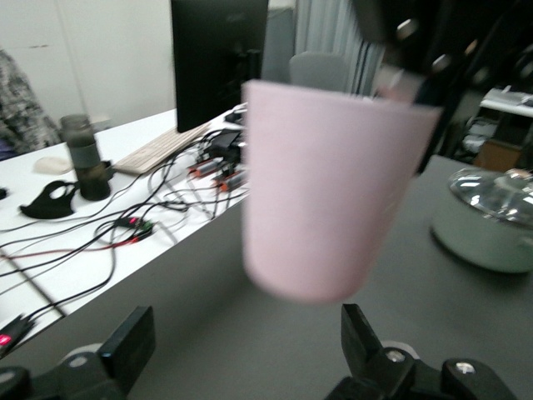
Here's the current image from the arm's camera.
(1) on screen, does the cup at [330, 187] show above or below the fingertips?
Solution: In the image, the cup at [330, 187] is above the fingertips.
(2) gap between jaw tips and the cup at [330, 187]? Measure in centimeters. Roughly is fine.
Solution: The fingertips are 8 centimeters from the cup at [330, 187].
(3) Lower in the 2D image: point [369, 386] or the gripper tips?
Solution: Point [369, 386] is lower in the 2D image.
